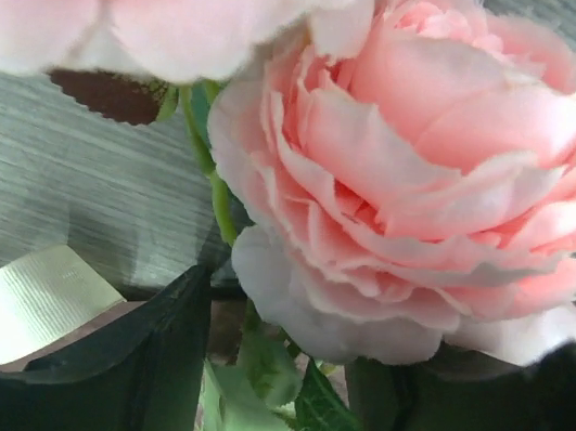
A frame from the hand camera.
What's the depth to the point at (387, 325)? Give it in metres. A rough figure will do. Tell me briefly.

0.08 m.

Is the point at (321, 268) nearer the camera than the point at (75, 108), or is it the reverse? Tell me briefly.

The point at (321, 268), it seems.

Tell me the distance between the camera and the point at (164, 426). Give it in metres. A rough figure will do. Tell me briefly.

0.09 m, roughly.

